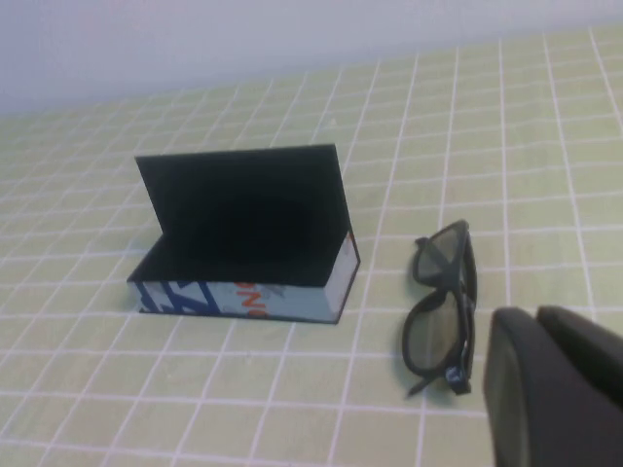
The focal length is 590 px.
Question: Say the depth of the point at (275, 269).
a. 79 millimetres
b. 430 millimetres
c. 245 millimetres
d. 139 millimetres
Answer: b

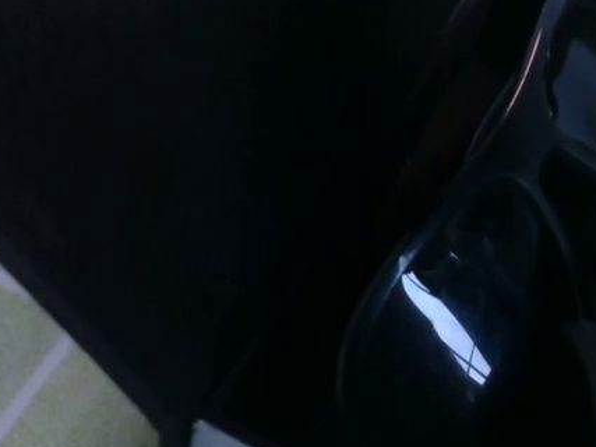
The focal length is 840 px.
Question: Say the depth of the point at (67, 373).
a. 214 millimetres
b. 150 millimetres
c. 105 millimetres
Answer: b

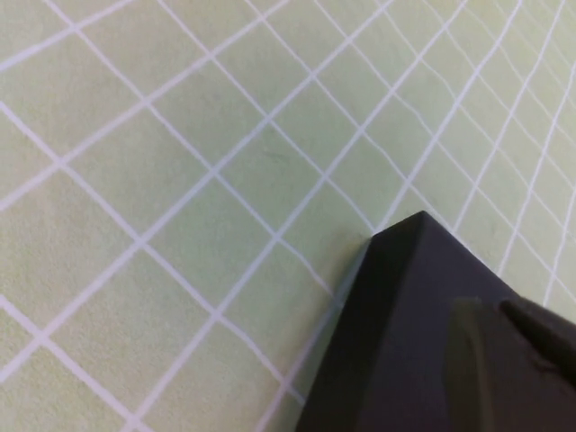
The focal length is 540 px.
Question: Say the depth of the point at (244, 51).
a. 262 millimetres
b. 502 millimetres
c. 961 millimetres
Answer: a

